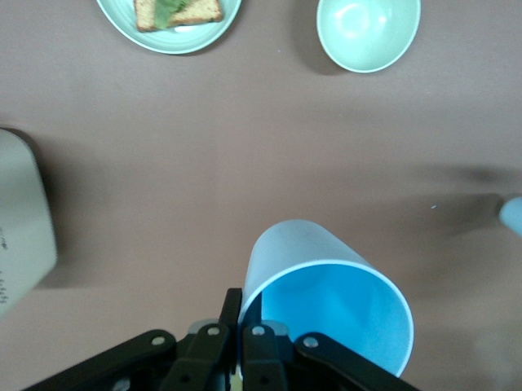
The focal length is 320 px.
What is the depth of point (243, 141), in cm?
50.6
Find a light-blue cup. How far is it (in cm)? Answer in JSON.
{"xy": [318, 285], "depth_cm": 20.7}
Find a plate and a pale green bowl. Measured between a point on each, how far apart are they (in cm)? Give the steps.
Plate: at (180, 40), depth: about 44.3 cm
Pale green bowl: at (364, 34), depth: about 45.2 cm
Difference in the image plane: about 26.3 cm
Depth difference = 45.2 - 44.3 = 0.9 cm
Straight-line distance = sqrt(difference in the image plane^2 + depth difference^2) = sqrt(26.3^2 + 0.9^2) = 26.3 cm
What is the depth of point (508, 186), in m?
0.564
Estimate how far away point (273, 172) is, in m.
0.527
